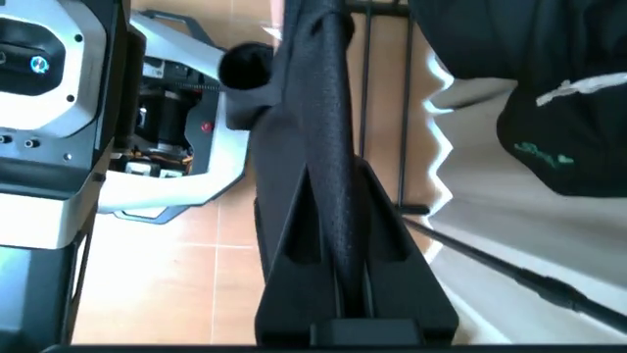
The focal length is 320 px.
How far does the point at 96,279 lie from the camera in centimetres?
112.2

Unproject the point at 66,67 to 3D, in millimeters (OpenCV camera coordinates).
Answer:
(-247, -112, 311)

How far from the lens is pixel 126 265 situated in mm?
1129

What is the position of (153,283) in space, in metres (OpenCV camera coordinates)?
(-0.582, 0.387, 1.147)

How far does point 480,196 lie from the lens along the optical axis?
988 mm

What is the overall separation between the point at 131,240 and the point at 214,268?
30.8 centimetres

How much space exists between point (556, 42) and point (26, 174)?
61.3 cm

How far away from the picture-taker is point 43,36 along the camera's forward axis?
308 mm

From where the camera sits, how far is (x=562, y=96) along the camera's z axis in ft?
1.288

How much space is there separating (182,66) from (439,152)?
37.02 inches

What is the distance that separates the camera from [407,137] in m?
1.190

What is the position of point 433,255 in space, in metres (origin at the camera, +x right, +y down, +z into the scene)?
(0.485, 0.306, 1.244)

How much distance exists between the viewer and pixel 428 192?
4.000 ft

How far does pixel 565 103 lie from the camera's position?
1.317 feet

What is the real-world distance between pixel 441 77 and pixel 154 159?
1042 millimetres

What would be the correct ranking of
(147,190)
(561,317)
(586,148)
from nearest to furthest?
(586,148), (561,317), (147,190)

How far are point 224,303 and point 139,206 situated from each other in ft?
1.701

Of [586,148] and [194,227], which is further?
[194,227]

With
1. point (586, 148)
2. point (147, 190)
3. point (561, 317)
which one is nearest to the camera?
point (586, 148)

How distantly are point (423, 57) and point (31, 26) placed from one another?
3.783ft

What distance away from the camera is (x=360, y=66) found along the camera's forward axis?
1147 millimetres

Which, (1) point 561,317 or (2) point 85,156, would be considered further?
(1) point 561,317

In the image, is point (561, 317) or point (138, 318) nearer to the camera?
point (561, 317)
